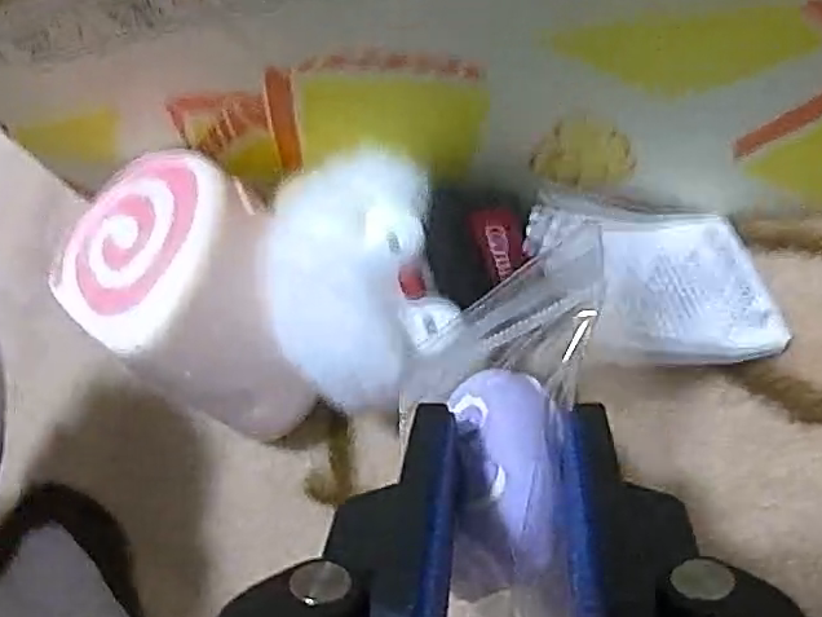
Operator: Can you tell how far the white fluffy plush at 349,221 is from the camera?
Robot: I'd estimate 16.7 centimetres.
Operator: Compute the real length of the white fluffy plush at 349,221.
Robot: Roughly 5.7 centimetres.
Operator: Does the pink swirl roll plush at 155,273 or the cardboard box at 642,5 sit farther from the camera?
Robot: The pink swirl roll plush is more distant.
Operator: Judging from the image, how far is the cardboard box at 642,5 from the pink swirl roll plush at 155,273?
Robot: roughly 11.6 centimetres
